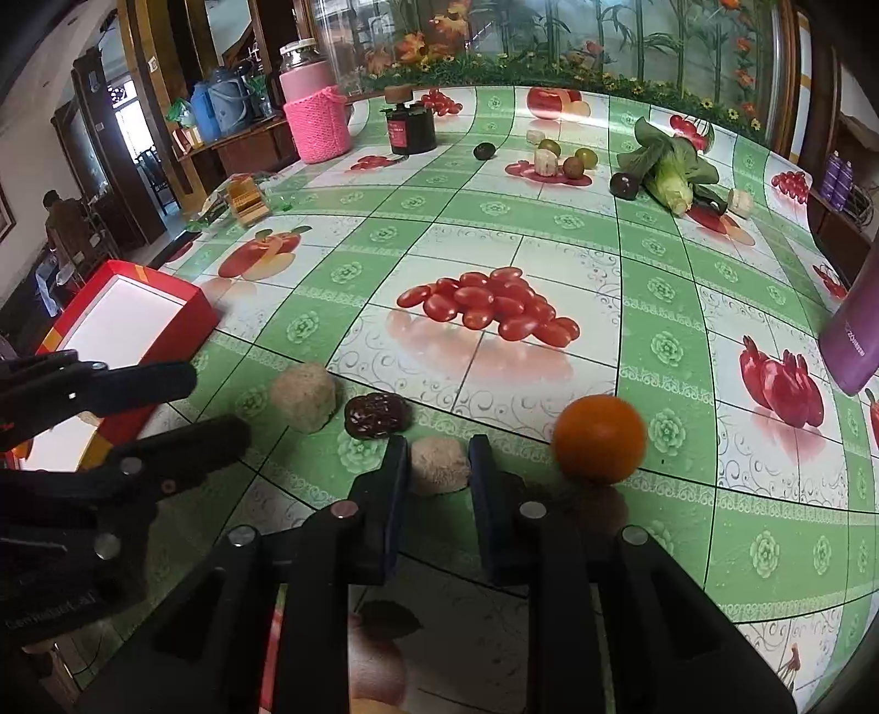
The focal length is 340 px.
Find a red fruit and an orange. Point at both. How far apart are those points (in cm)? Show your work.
Red fruit: at (419, 293), depth ≈ 18.5 cm
Orange: at (599, 437), depth ≈ 9.7 cm
Gap in the image plane ≈ 8.7 cm
Depth gap = 18.5 − 9.7 = 8.8 cm
Distance = √(gap in the image plane² + depth gap²) = √(8.7² + 8.8²) = 12.4 cm
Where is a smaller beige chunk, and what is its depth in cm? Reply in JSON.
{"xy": [440, 469], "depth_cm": 10.8}
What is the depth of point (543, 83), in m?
0.817
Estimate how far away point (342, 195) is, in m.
0.292
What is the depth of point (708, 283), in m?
0.174
